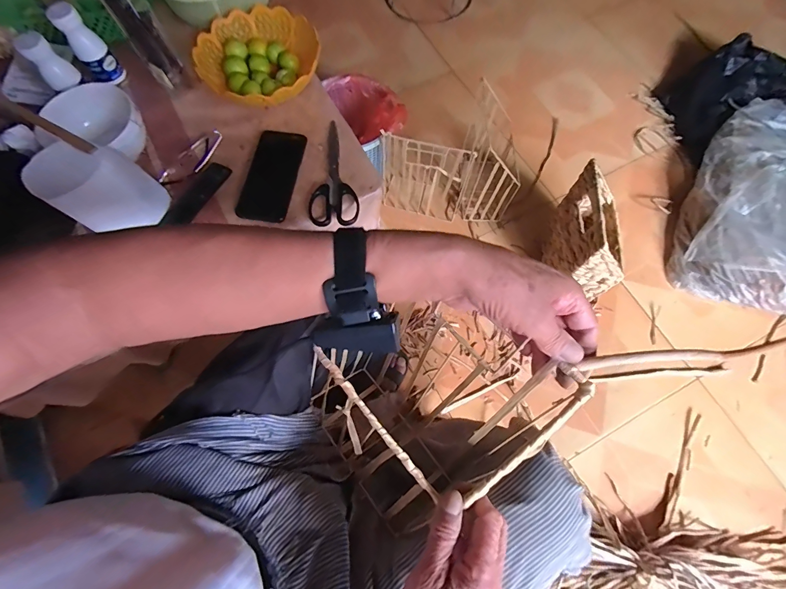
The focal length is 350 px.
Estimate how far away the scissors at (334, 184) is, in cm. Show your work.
Edge pixels: (336, 124), (310, 220)
Actual span parallel to the image plane ≈ 15.8 cm
Span in pixels = √((336 - 310)² + (220 - 124)²) = 99 px
Distance from the camera = focal length × actual span / span in pixels = 350 × 15.8 / 99 = 55.9 cm
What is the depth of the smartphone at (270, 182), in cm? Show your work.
Edge pixels: (283, 131), (257, 221)
Actual span parallel to the image plane ≈ 14.8 cm
Span in pixels = √((283 - 257)² + (221 - 131)²) = 94 px
Distance from the camera = focal length × actual span / span in pixels = 350 × 14.8 / 94 = 55.1 cm
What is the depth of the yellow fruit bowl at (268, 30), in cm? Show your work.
Edge pixels: (191, 55), (319, 55)
Actual span parallel to the image plane ≈ 21.7 cm
Span in pixels = 319 - 191 = 128 px
Distance from the camera = focal length × actual span / span in pixels = 350 × 21.7 / 128 = 59.3 cm
